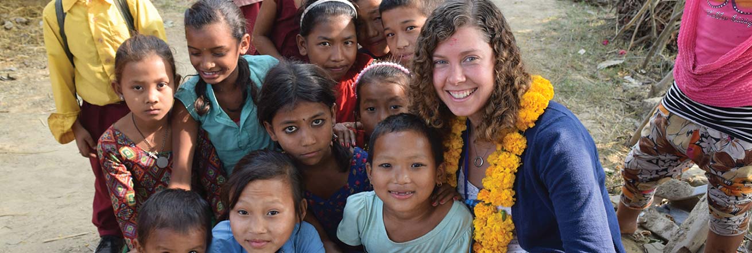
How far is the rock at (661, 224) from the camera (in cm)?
346.5
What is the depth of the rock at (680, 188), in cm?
359.2
